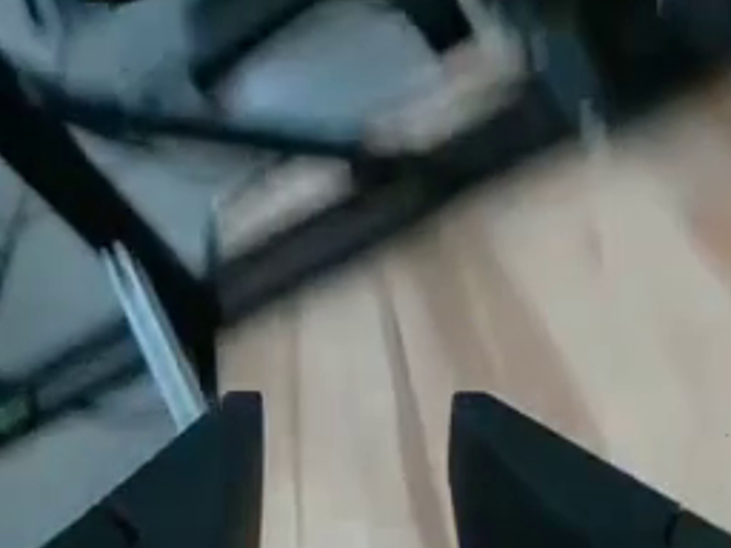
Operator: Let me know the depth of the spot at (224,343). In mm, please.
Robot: I'd say 693 mm.
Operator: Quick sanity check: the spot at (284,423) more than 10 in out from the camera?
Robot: Yes.
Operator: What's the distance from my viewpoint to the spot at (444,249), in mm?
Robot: Close to 635 mm.
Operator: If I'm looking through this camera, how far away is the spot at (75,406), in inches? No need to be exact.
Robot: About 29 in from the camera.
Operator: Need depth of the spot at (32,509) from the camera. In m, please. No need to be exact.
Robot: It's roughly 2.11 m from the lens.
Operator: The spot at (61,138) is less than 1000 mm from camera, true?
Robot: Yes.
